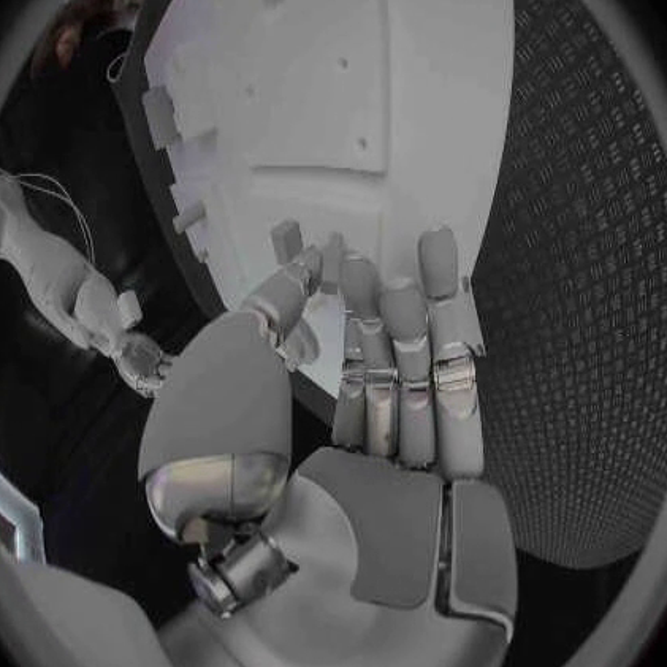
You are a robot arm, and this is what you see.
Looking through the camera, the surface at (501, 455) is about 5.8 in away.
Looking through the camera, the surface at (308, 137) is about 3.7 in away.
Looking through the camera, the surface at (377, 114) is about 2.8 in away.
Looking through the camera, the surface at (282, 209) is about 5.4 in away.
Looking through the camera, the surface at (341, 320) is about 7.1 in away.
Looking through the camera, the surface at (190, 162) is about 7.4 in away.
